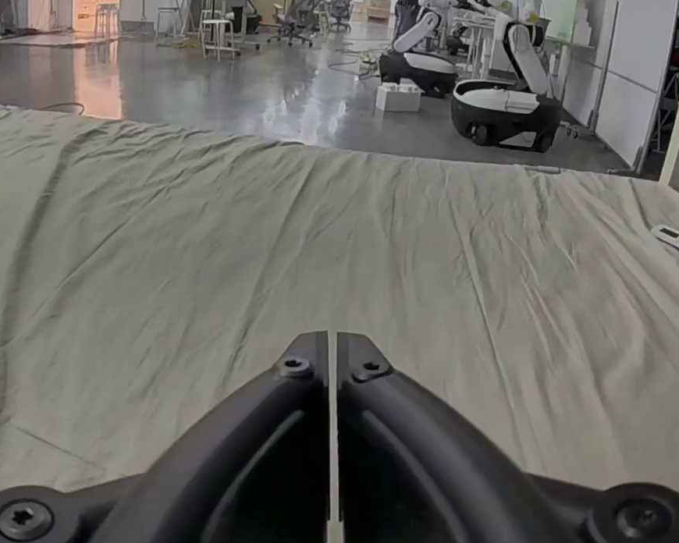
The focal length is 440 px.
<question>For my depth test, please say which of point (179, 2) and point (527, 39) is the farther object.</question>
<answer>point (179, 2)</answer>
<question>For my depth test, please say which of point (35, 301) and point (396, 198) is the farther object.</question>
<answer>point (396, 198)</answer>
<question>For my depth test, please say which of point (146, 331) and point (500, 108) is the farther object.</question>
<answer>point (500, 108)</answer>
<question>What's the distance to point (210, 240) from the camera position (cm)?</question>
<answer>57.8 cm</answer>
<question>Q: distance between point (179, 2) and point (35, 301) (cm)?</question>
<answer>684.1 cm</answer>
